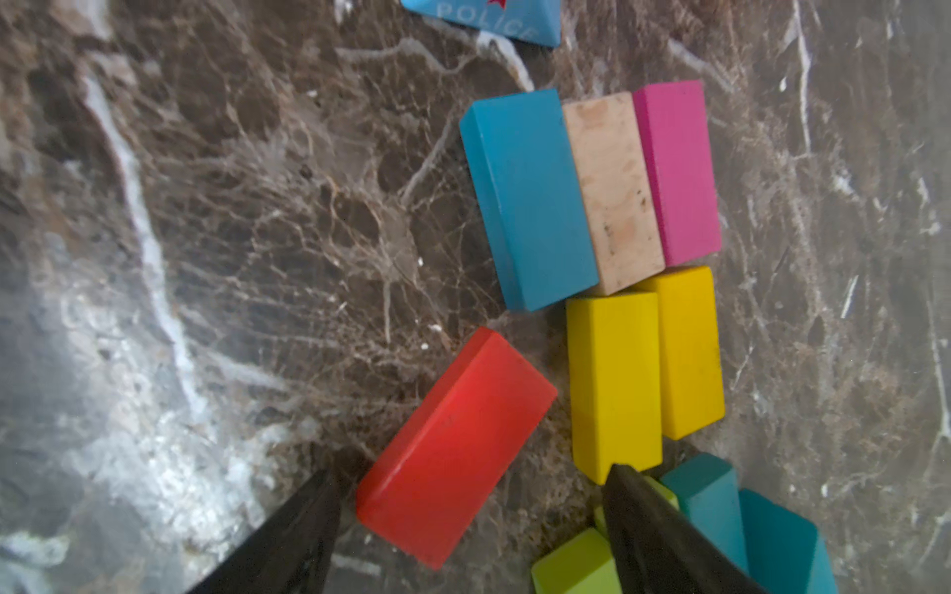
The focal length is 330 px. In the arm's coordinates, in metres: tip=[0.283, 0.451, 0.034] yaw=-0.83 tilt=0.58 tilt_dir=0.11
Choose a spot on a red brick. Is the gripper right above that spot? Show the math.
Red brick: pixel (455, 447)
Where the gripper would land: (474, 481)
Error right in the picture ≈ -0.005 m
Error up in the picture ≈ 0.010 m
Picture right, in the arm's axes = (cos(yaw), sin(yaw)) = (cos(-0.83), sin(-0.83)) = (0.675, -0.738)
Picture up, in the arm's axes = (-sin(yaw), cos(yaw)) = (0.738, 0.675)
Move = error right × picture right + error up × picture up = -0.005 × (0.675, -0.738) + 0.010 × (0.738, 0.675) = (0.004, 0.010) m
Target = tip + move = (0.283, 0.451) + (0.004, 0.010) = (0.287, 0.461) m
Distance to move = √(0.004² + 0.010²) = 0.011 m
Lined up (within 0.02 m)? 0.011 < 0.02, so yes
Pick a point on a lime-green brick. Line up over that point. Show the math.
Lime-green brick: pixel (576, 566)
Where the gripper would land: (474, 481)
Error right in the picture ≈ 0.042 m
Error up in the picture ≈ -0.040 m
Picture right, in the arm's axes = (cos(yaw), sin(yaw)) = (cos(-0.83), sin(-0.83)) = (0.675, -0.738)
Picture up, in the arm's axes = (-sin(yaw), cos(yaw)) = (0.738, 0.675)
Move = error right × picture right + error up × picture up = 0.042 × (0.675, -0.738) + (-0.040) × (0.738, 0.675) = (-0.001, -0.058) m
Target = tip + move = (0.283, 0.451) + (-0.001, -0.058) = (0.282, 0.393) m
Distance to move = √((-0.001)² + (-0.058)²) = 0.058 m
Already lined up (within 0.02 m)? 0.058 ≥ 0.02, so no
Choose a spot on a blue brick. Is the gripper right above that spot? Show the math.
Blue brick: pixel (529, 201)
Where the gripper would land: (474, 481)
Error right in the picture ≈ 0.017 m
Error up in the picture ≈ 0.076 m
Picture right, in the arm's axes = (cos(yaw), sin(yaw)) = (cos(-0.83), sin(-0.83)) = (0.675, -0.738)
Picture up, in the arm's axes = (-sin(yaw), cos(yaw)) = (0.738, 0.675)
Move = error right × picture right + error up × picture up = 0.017 × (0.675, -0.738) + 0.076 × (0.738, 0.675) = (0.068, 0.039) m
Target = tip + move = (0.283, 0.451) + (0.068, 0.039) = (0.351, 0.490) m
Distance to move = √(0.068² + 0.039²) = 0.078 m
Lined up (within 0.02 m)? 0.078 ≥ 0.02, so no
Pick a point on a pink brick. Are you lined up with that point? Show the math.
Pink brick: pixel (677, 169)
Where the gripper would land: (474, 481)
Error right in the picture ≈ 0.077 m
Error up in the picture ≈ 0.093 m
Picture right, in the arm's axes = (cos(yaw), sin(yaw)) = (cos(-0.83), sin(-0.83)) = (0.675, -0.738)
Picture up, in the arm's axes = (-sin(yaw), cos(yaw)) = (0.738, 0.675)
Move = error right × picture right + error up × picture up = 0.077 × (0.675, -0.738) + 0.093 × (0.738, 0.675) = (0.121, 0.006) m
Target = tip + move = (0.283, 0.451) + (0.121, 0.006) = (0.404, 0.457) m
Distance to move = √(0.121² + 0.006²) = 0.121 m
Lined up (within 0.02 m)? 0.121 ≥ 0.02, so no
